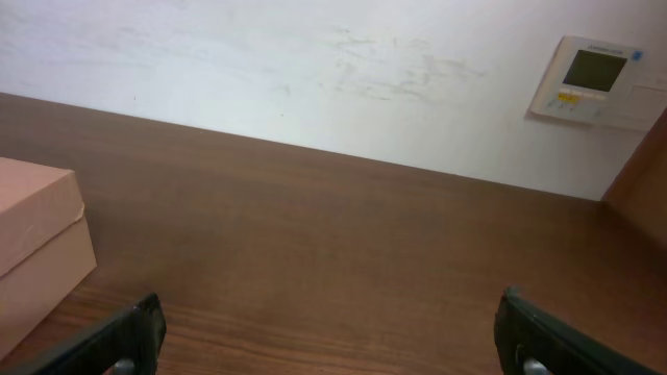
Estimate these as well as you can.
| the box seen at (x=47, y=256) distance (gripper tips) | 25cm |
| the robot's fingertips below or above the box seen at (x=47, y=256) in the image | below |
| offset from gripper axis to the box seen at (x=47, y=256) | left by 21cm, down by 8cm |
